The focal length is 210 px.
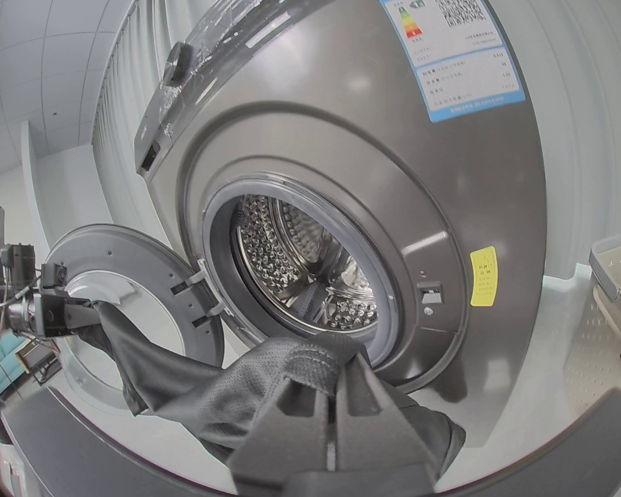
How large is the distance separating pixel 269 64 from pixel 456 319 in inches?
11.39

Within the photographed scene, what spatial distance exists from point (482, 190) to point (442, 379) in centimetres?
23.0

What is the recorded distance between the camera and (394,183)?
14.2 cm

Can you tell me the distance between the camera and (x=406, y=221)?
0.153m

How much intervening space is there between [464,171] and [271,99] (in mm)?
167

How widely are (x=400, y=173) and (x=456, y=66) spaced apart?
8.4 cm

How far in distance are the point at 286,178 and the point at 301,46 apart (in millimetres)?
119

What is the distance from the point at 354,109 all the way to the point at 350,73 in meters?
0.027

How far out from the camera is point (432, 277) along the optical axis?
16.3cm

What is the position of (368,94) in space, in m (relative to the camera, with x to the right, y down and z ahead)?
(0.039, -0.107, 0.116)

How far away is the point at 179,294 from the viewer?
36.4 centimetres

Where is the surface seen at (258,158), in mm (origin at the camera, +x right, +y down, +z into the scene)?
(-57, -95, 205)

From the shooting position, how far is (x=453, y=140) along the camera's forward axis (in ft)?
0.340

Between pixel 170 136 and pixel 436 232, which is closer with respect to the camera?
pixel 436 232

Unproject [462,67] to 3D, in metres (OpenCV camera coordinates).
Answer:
(0.093, -0.110, 0.077)

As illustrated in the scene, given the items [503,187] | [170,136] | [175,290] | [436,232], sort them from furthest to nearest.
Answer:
[175,290], [170,136], [436,232], [503,187]

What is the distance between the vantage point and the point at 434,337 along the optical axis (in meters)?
0.188

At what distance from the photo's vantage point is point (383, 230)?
0.170 m

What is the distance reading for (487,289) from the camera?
13.3 centimetres

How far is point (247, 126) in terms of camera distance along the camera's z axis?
188 mm

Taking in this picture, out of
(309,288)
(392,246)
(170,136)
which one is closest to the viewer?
(392,246)

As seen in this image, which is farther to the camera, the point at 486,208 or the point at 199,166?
the point at 199,166

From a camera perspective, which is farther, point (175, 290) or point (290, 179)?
point (175, 290)
